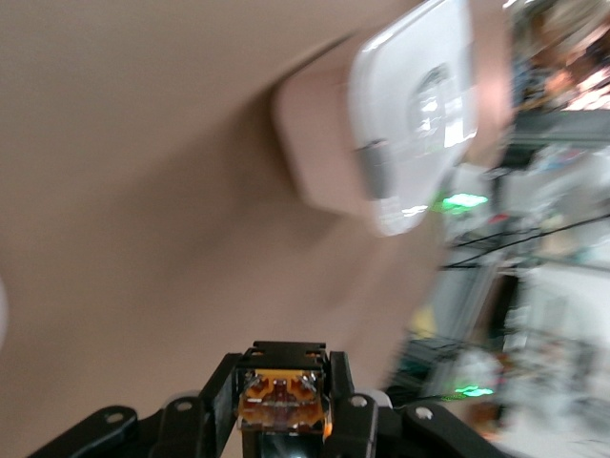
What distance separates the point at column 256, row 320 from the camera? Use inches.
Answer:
Its depth is about 20.4 in.
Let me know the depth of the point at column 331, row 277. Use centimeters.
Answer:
About 65.4 cm.
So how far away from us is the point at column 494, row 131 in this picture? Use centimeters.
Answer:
141.8 cm or so.
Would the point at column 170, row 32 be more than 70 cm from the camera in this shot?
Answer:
no
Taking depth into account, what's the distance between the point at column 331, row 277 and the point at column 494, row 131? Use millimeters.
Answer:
My estimate is 1125 mm.
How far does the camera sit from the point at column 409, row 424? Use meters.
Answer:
I'd say 0.105 m.
